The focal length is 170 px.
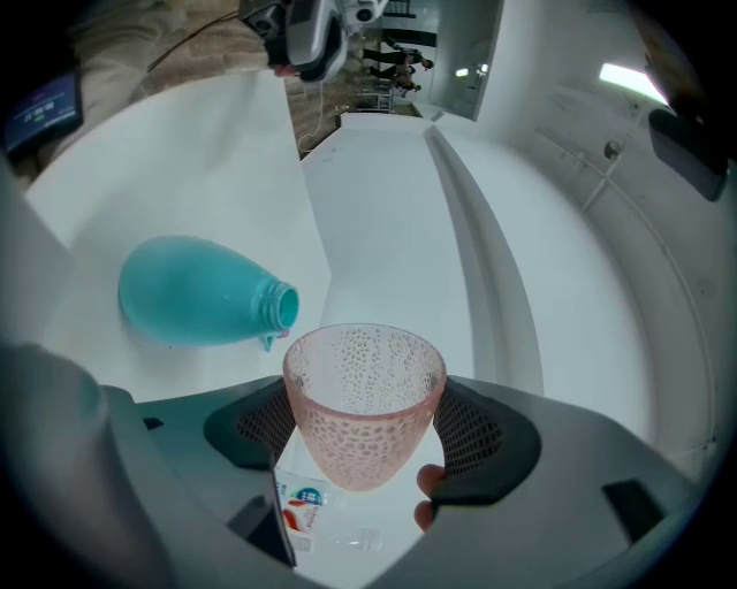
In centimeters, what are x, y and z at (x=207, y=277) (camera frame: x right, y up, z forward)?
(-8.4, 0.7, 7.4)

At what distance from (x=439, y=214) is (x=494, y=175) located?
0.716 m

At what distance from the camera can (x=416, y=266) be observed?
2.525 ft

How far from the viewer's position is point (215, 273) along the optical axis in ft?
0.252

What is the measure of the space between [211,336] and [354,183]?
1.340m

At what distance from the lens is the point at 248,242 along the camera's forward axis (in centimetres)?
21.9

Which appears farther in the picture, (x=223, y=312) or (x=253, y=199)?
(x=253, y=199)

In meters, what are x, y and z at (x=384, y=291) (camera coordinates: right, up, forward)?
(0.073, 0.000, 0.703)

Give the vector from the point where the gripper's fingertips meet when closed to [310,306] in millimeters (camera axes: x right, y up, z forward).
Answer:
(-154, 9, 386)

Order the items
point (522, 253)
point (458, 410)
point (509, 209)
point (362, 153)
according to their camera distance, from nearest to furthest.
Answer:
point (458, 410)
point (522, 253)
point (509, 209)
point (362, 153)

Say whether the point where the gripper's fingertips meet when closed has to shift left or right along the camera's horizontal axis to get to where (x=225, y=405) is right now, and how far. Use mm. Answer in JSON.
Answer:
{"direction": "left", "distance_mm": 43}

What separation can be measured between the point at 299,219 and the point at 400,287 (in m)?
0.480

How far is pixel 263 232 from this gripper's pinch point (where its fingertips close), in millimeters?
257

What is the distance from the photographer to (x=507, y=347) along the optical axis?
561 millimetres

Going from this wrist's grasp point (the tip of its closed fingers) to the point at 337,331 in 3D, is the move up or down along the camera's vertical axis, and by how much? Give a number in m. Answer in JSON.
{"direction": "up", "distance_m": 0.029}

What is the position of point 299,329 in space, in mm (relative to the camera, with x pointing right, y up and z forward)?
(-171, -99, 432)

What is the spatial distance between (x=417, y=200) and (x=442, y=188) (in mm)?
335

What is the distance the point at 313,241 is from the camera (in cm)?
45.1

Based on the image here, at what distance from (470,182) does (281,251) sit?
132.6cm

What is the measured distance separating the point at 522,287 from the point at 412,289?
1.435ft

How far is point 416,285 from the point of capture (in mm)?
718

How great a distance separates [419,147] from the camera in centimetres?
164.0

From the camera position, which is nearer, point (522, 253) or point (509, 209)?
point (522, 253)

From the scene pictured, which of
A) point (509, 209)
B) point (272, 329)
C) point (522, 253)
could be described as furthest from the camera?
point (509, 209)

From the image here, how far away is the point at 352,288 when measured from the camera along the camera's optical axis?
0.710 meters

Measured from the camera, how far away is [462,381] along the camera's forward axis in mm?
71

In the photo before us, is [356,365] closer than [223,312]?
No
